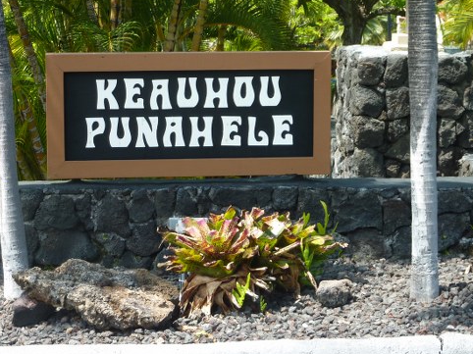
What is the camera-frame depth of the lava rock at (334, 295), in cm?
980.0
